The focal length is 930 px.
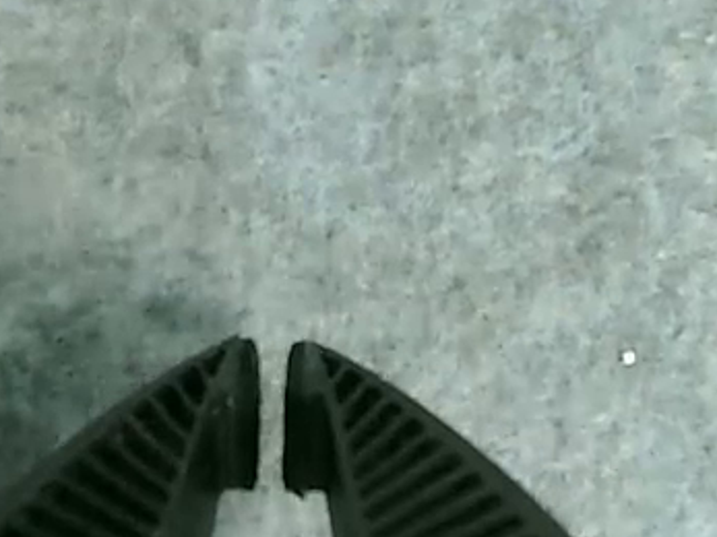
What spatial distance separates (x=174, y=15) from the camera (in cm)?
14.6

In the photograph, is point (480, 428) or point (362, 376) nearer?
point (362, 376)

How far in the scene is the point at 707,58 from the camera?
15.4 cm

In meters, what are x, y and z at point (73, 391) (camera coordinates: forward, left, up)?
(0.140, 0.043, -0.018)

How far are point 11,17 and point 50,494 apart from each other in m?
0.084

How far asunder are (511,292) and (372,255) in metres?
0.023

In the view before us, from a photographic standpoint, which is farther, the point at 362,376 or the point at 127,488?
the point at 362,376

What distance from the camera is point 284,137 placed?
146 mm

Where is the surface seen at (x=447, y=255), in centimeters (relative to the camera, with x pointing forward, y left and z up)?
(14.8, -1.4, 0.2)

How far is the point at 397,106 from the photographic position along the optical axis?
0.148 meters

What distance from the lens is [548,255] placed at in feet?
0.490

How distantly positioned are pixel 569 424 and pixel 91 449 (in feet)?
0.256

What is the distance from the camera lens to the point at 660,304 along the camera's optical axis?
0.150m

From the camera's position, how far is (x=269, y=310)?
0.144 metres

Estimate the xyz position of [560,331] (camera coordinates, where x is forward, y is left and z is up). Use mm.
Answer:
(149, -32, -10)

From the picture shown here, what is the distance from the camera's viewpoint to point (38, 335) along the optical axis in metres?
0.140

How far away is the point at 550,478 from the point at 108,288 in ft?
0.240

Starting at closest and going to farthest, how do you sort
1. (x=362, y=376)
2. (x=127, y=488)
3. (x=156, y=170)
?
(x=127, y=488)
(x=362, y=376)
(x=156, y=170)

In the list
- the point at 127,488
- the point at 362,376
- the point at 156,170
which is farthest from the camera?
the point at 156,170

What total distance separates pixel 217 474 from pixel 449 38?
79 mm

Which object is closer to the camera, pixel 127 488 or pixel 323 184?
pixel 127 488

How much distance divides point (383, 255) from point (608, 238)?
3.6 cm

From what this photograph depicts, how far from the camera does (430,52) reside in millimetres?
150
